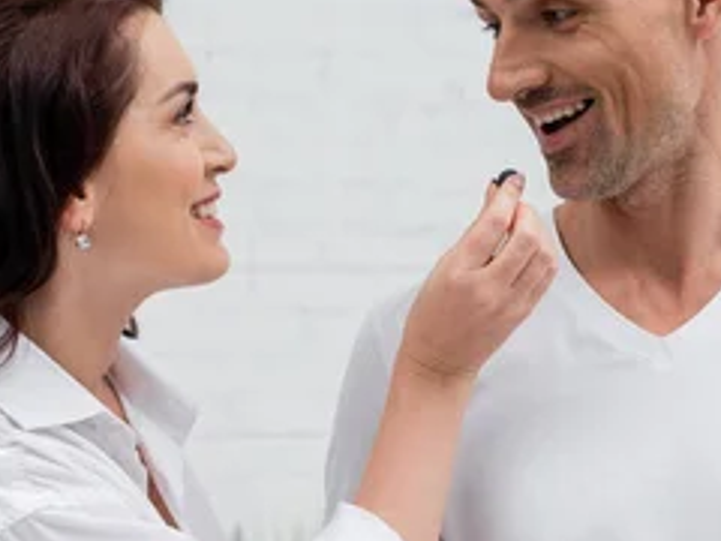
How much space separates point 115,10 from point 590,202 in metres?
0.44

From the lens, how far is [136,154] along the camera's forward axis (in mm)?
1961

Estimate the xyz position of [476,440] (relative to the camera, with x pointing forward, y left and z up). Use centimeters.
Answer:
(194, -10, -14)

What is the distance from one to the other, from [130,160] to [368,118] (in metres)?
3.10

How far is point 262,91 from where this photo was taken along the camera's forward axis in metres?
5.01

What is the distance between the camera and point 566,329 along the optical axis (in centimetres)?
194

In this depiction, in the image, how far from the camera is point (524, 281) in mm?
1882

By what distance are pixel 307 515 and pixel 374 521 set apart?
3.14 meters

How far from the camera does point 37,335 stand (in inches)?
76.8

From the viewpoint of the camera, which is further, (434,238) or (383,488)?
(434,238)

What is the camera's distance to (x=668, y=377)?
1.88m

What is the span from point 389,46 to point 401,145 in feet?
0.71

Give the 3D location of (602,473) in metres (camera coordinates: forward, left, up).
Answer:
(1.86, -0.19, -0.16)

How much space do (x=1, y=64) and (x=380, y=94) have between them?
3.17 meters

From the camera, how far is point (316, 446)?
4.96 metres

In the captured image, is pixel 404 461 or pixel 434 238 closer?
pixel 404 461

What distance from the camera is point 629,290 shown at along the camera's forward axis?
6.43 ft

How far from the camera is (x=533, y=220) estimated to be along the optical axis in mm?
1911

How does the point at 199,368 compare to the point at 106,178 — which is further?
the point at 199,368

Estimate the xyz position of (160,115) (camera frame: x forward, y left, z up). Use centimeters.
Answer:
(198, 17, 13)

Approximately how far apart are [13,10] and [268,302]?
10.0 ft
